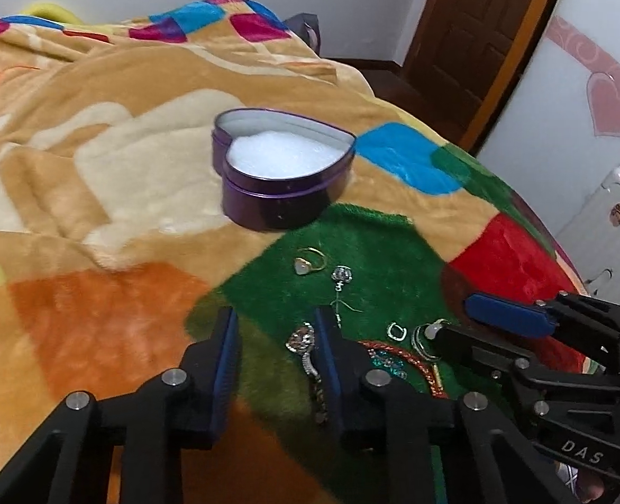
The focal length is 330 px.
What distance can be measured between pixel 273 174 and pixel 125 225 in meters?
0.092

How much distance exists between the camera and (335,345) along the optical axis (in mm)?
99

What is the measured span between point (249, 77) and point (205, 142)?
11.4cm

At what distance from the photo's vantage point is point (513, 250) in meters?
0.220

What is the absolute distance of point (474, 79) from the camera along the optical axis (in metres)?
1.511

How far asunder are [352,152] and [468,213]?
10.7 cm

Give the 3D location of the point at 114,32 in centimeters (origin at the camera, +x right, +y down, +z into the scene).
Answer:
(-40.0, -45.8, 47.2)

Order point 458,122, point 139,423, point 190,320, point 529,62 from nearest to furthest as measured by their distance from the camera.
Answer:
point 139,423, point 190,320, point 529,62, point 458,122

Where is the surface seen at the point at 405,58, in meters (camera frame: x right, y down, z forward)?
(0.681, -1.289, 1.860)

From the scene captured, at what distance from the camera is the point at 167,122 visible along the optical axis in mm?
234

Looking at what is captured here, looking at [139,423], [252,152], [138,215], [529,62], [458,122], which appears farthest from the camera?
[458,122]

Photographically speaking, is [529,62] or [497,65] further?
[497,65]

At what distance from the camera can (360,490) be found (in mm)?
103

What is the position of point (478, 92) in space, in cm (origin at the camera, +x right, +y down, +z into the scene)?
(99.3, -88.7, 152.4)

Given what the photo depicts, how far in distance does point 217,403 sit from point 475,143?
1.310 meters

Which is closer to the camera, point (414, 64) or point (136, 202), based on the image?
point (136, 202)

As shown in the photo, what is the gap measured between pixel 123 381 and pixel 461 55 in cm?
208.5

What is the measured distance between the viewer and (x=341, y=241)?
195mm

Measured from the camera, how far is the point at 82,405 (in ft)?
0.195

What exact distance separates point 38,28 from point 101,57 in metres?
0.309

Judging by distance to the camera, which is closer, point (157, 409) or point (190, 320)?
point (157, 409)

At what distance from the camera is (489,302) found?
0.539ft

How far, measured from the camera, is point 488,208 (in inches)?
9.88
